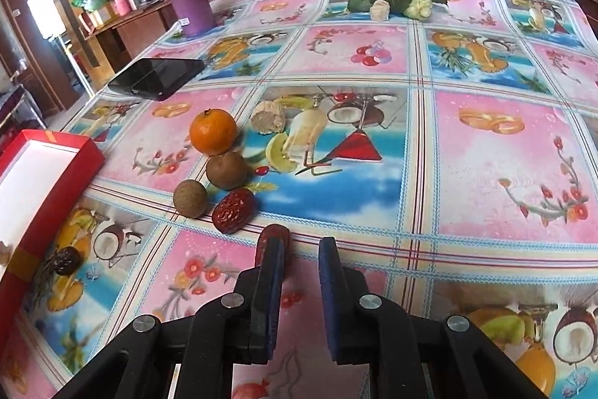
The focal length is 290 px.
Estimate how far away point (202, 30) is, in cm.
44.5
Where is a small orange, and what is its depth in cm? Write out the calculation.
Pixel: (215, 127)
Edge pixels: (200, 152), (225, 111)
Size in pixels = sqrt((225 - 200)^2 + (152 - 111)^2) = 48 px
True size ≈ 3.4 cm
Depth = focal length * true size / size in pixels = 290 * 3.4 / 48 = 20.5 cm
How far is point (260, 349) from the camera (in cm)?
6.2
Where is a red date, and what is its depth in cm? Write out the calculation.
Pixel: (235, 208)
Edge pixels: (216, 228), (252, 192)
Size in pixels = sqrt((252 - 216)^2 + (228 - 192)^2) = 51 px
True size ≈ 2.8 cm
Depth = focal length * true size / size in pixels = 290 * 2.8 / 51 = 15.9 cm
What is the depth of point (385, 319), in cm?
6.7
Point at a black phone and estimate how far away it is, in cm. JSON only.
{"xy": [149, 79], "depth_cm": 32.6}
